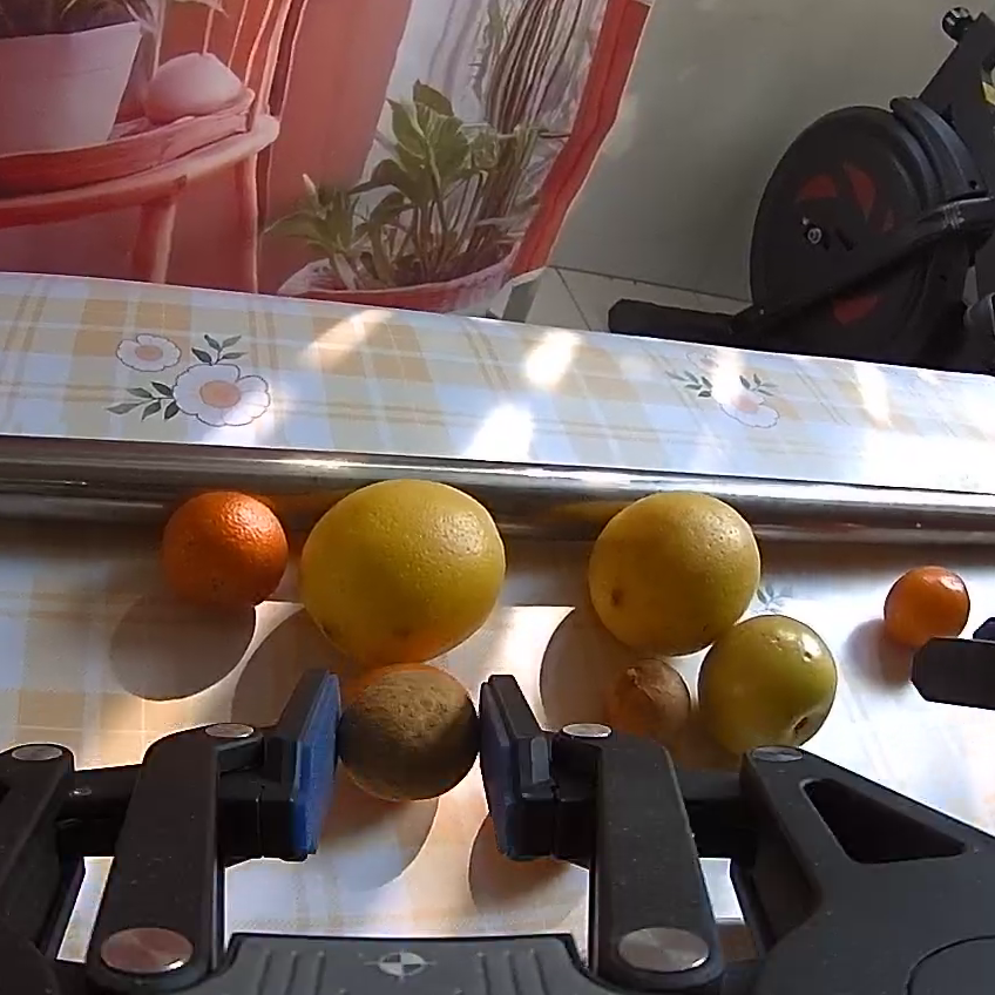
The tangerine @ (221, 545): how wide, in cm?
3.7 centimetres.
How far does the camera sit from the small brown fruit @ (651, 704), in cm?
25.4 centimetres.
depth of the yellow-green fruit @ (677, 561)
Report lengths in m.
0.267 metres.
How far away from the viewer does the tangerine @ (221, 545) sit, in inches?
9.7 inches.
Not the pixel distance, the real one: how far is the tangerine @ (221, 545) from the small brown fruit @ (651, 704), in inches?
5.4 inches.
